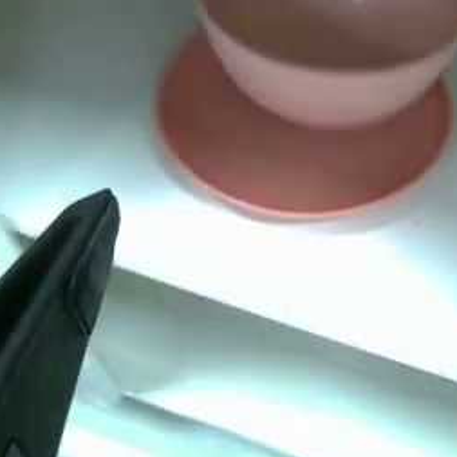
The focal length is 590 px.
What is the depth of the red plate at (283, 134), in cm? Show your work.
Real span ≈ 14.6 cm
Opposite edges: (158, 111), (432, 162)
Span in pixels = sqrt((432 - 158)^2 + (162 - 111)^2) = 279 px
Distance = focal length * real span / span in pixels = 590 * 14.6 / 279 = 30.9 cm
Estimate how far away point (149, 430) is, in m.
0.631
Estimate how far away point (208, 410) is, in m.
0.533
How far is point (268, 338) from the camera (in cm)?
56.0
